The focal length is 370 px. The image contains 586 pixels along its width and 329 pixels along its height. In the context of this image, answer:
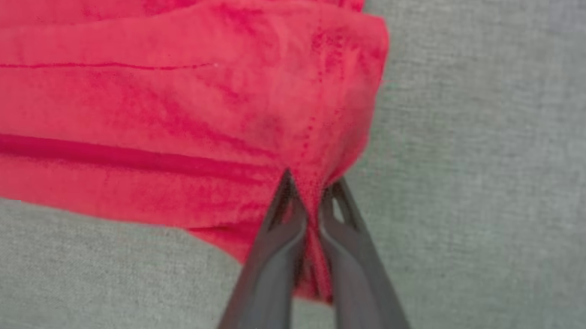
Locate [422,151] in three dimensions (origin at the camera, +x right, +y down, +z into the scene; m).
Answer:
(0.046, -0.005, 0.128)

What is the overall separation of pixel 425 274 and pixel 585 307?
0.060 m

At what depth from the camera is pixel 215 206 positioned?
0.129 metres

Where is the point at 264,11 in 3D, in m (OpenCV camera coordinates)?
(-0.009, -0.048, 0.113)

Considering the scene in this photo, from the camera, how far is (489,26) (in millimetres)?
123

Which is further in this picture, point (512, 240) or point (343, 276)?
point (512, 240)

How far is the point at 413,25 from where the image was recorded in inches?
4.91

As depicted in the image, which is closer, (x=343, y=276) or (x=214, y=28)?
(x=343, y=276)

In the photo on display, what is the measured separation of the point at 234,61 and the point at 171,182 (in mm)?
48

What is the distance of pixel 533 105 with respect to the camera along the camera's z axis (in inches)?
4.87

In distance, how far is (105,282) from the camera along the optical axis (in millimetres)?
147

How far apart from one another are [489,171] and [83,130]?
14.4cm

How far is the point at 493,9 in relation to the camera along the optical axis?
12.3 centimetres

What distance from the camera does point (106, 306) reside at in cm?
15.0

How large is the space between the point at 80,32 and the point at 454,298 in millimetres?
163

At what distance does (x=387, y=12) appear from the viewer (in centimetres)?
12.5

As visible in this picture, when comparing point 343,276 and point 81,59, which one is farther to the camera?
point 81,59

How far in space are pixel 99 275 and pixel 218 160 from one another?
2.78 inches

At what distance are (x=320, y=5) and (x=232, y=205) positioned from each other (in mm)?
71

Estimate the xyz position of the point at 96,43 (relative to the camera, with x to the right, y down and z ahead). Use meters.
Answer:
(-0.068, -0.042, 0.127)

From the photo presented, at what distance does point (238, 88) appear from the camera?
4.60 inches
